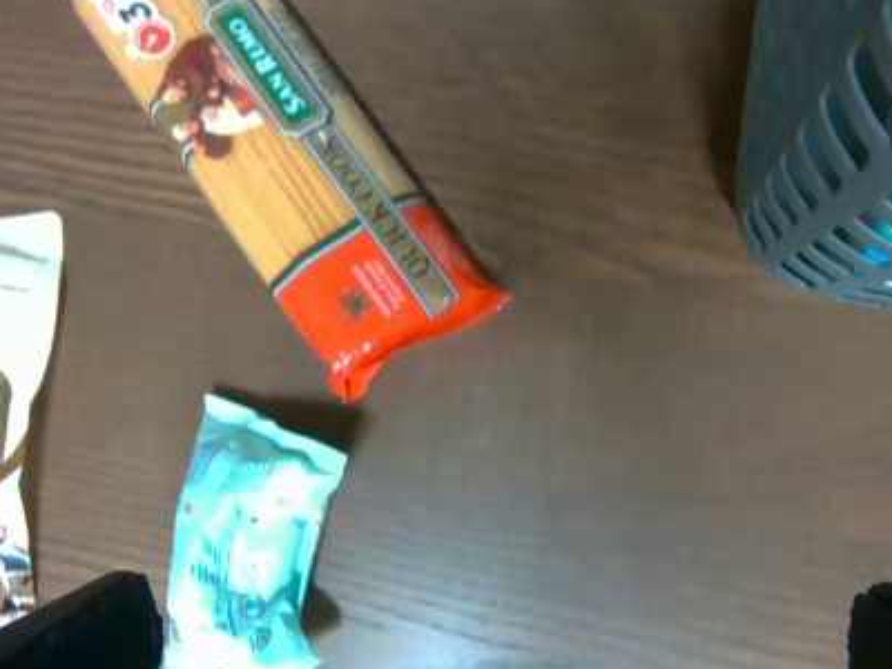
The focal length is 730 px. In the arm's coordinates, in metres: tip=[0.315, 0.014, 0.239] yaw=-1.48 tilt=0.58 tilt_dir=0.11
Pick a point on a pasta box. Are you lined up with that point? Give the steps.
Pasta box: at (266, 148)
Where the gripper would land: (505, 497)
Offset right in the picture ≈ -0.110 m
Offset up in the picture ≈ 0.158 m
Picture right, in the arm's axes = (cos(yaw), sin(yaw)) = (cos(-1.48), sin(-1.48)) = (0.091, -0.996)
Picture up, in the arm's axes = (-sin(yaw), cos(yaw)) = (0.996, 0.091)
Move = offset right × picture right + offset up × picture up = -0.110 × (0.091, -0.996) + 0.158 × (0.996, 0.091) = (0.147, 0.124) m
Goal = tip + move = (0.315, 0.014) + (0.147, 0.124) = (0.462, 0.138) m
Length of the move = √(0.147² + 0.124²) = 0.192 m
Lined up (within 0.02 m)? 0.192 ≥ 0.02, so no
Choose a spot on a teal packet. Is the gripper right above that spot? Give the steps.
Teal packet: at (248, 543)
Where the gripper would land: (505, 497)
Offset right in the picture ≈ -0.110 m
Offset up in the picture ≈ -0.019 m
Picture right, in the arm's axes = (cos(yaw), sin(yaw)) = (cos(-1.48), sin(-1.48)) = (0.091, -0.996)
Picture up, in the arm's axes = (-sin(yaw), cos(yaw)) = (0.996, 0.091)
Move = offset right × picture right + offset up × picture up = -0.110 × (0.091, -0.996) + (-0.019) × (0.996, 0.091) = (-0.029, 0.108) m
Goal = tip + move = (0.315, 0.014) + (-0.029, 0.108) = (0.286, 0.122) m
Length of the move = √((-0.029)² + 0.108²) = 0.112 m
Lined up (within 0.02 m)? 0.112 ≥ 0.02, so no
